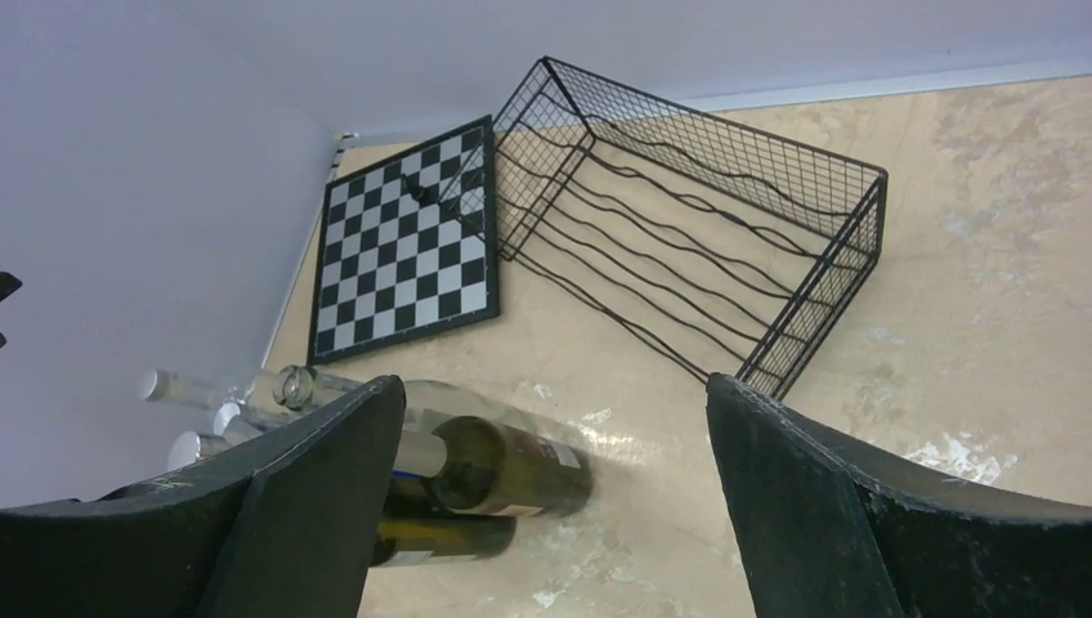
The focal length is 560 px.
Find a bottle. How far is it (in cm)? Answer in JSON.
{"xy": [498, 470], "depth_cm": 42.3}
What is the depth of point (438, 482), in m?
0.42
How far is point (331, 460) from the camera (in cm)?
10.4
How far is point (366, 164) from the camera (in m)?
0.93
